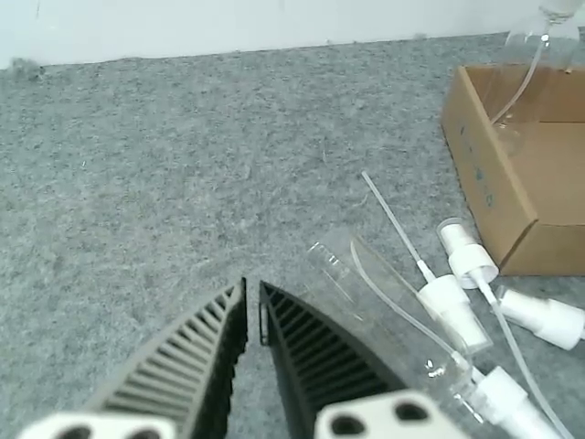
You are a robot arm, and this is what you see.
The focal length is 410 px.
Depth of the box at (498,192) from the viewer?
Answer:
Around 24 cm
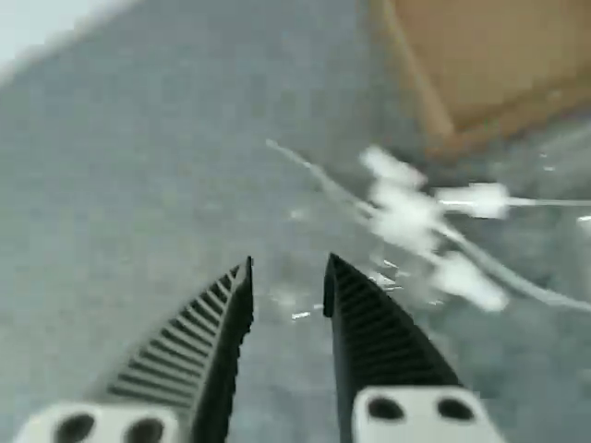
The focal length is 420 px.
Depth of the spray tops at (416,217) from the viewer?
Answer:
Around 28 cm
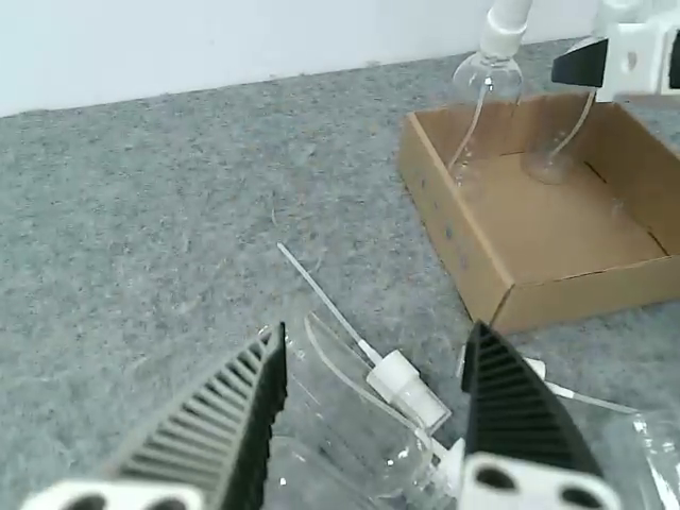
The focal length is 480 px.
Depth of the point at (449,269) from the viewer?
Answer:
Around 33 cm
